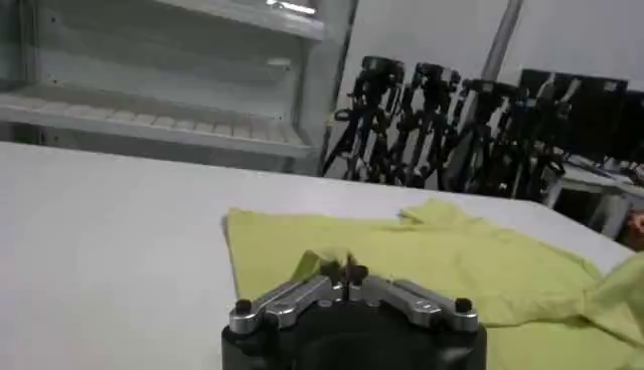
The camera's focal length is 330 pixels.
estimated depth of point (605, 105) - 58 inches
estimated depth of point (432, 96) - 52 inches
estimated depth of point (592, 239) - 25 inches
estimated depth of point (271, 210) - 18 inches
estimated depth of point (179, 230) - 15 inches
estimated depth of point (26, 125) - 44 inches
